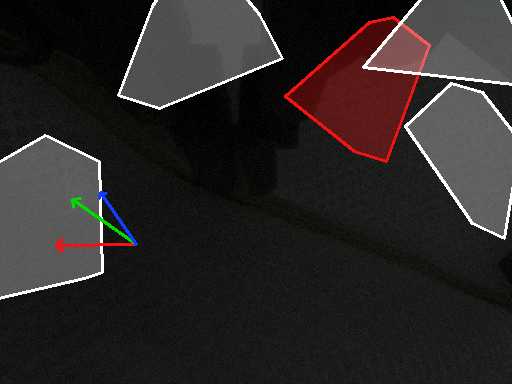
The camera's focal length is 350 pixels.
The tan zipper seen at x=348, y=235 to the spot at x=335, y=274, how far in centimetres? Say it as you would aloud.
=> Two centimetres
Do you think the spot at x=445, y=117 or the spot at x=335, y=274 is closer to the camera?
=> The spot at x=335, y=274
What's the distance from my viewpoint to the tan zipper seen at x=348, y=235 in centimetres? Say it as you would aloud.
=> Twelve centimetres
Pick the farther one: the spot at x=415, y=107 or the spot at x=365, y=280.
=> The spot at x=415, y=107
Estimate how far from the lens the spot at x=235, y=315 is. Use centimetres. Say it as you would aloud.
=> Nine centimetres
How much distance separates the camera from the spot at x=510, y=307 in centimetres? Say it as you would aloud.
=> Ten centimetres
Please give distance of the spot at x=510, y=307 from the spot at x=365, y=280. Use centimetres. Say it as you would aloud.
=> Four centimetres
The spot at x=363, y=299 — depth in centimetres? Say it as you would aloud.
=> Ten centimetres
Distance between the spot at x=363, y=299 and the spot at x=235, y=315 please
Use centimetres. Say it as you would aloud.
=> Four centimetres
